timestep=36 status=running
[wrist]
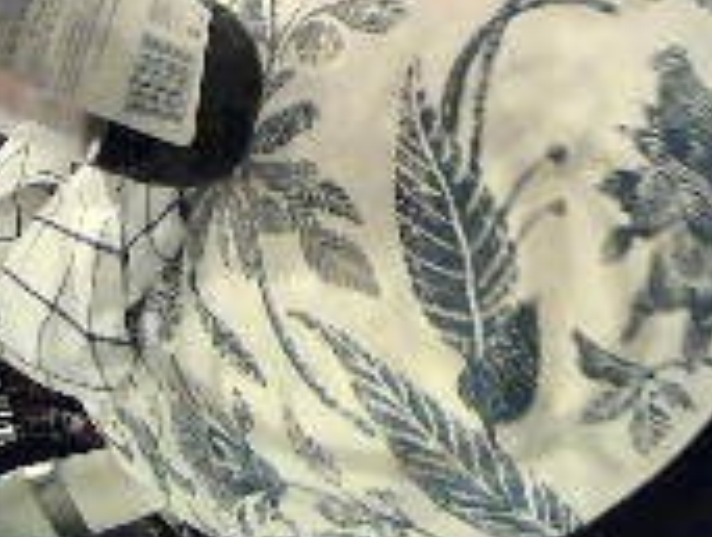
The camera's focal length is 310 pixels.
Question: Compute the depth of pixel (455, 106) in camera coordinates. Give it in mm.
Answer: 80 mm

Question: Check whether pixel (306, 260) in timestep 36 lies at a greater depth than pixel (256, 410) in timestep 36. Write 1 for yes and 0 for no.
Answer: 0

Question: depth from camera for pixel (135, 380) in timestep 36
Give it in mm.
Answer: 199 mm

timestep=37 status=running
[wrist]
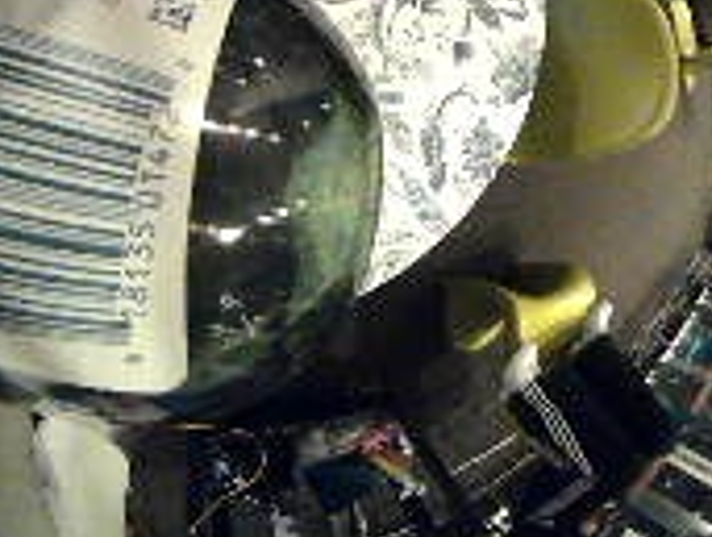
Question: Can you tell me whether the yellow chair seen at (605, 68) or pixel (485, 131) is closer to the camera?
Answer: pixel (485, 131)

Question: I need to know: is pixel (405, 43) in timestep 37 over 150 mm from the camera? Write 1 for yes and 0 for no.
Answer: 1

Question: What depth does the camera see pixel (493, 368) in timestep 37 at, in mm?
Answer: 1981 mm

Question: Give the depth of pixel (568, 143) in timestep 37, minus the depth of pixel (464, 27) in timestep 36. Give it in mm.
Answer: 536 mm

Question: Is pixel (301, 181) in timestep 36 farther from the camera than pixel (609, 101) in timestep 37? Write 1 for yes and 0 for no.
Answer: 0

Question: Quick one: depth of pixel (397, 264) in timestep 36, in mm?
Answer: 95 mm

